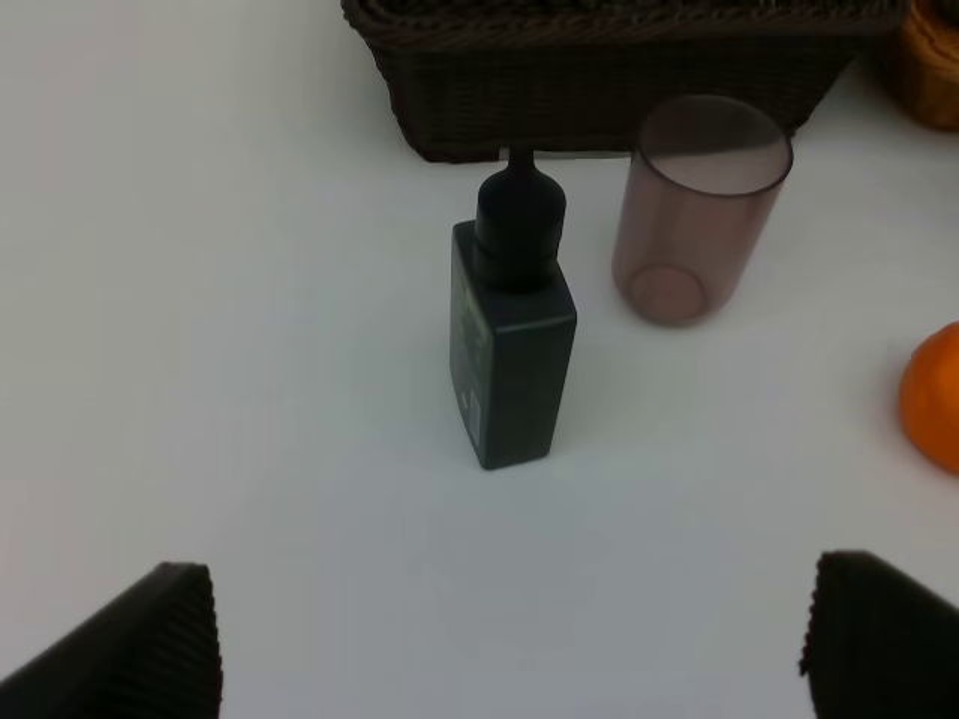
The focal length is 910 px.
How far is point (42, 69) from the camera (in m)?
0.564
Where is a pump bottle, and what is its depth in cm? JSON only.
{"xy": [510, 337], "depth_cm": 33.5}
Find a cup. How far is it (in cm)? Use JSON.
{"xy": [697, 208], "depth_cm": 39.0}
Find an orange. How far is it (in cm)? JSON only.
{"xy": [935, 396], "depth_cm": 40.1}
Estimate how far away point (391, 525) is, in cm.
39.3
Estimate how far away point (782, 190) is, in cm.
53.3
